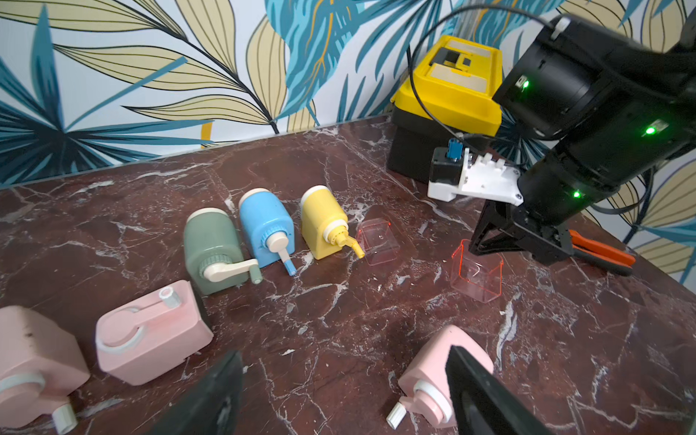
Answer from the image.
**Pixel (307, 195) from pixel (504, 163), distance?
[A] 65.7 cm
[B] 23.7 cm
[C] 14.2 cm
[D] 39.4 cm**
[B] 23.7 cm

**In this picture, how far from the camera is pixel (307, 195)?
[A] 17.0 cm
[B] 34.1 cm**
[B] 34.1 cm

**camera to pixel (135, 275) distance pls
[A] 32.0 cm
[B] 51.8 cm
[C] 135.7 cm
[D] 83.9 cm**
[A] 32.0 cm

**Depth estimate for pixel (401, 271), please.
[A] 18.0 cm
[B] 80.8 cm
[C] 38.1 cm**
[C] 38.1 cm

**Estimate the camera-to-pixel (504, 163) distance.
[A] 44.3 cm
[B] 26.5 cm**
[B] 26.5 cm

